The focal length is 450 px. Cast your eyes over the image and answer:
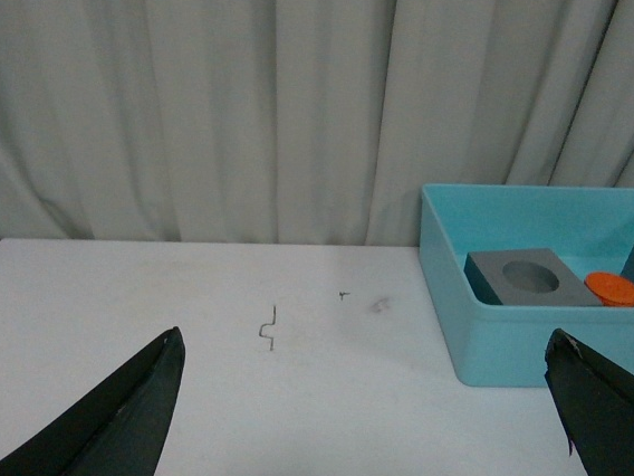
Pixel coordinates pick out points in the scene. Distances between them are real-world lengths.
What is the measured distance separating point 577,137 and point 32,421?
2.062 ft

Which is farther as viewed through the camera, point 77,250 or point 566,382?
point 77,250

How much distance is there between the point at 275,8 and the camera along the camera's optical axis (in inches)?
17.34

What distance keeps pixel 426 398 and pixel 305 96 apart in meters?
0.330

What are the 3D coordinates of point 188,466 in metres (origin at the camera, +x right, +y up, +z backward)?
(-0.100, -0.177, -0.341)

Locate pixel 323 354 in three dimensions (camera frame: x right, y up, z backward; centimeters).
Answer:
(0.6, -11.6, -44.4)

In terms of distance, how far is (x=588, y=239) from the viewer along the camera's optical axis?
58.3 centimetres

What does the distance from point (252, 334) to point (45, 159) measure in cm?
34.5

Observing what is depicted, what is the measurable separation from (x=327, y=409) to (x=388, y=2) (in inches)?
15.54

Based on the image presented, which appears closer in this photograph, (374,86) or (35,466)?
(35,466)

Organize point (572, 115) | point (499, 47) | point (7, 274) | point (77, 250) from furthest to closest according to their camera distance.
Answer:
point (77, 250) → point (7, 274) → point (572, 115) → point (499, 47)

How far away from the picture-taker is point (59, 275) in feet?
1.799

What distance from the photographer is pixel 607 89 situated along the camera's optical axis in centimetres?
48.4

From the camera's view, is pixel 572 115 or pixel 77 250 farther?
pixel 77 250

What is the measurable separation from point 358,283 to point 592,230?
316mm

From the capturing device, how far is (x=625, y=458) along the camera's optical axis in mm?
78

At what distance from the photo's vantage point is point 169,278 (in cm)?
54.4

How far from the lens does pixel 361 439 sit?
0.364 metres

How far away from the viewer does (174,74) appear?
47.0 centimetres

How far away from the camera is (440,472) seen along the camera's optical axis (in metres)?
0.341

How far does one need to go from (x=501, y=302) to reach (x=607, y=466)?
0.320 metres

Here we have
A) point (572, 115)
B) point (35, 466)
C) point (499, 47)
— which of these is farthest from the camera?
point (572, 115)

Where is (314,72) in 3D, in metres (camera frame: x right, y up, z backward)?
(-0.003, 0.175, -0.471)
